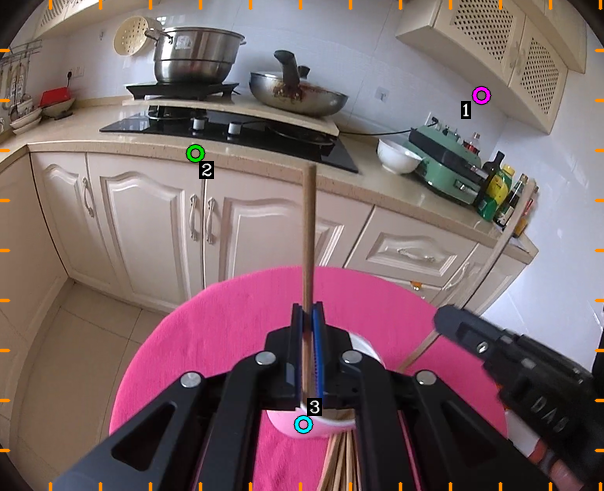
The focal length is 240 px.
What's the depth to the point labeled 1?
Approximately 73.5 centimetres.
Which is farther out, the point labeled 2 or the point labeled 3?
The point labeled 2, by depth.
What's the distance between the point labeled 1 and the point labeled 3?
Around 135.1 centimetres, point to point.
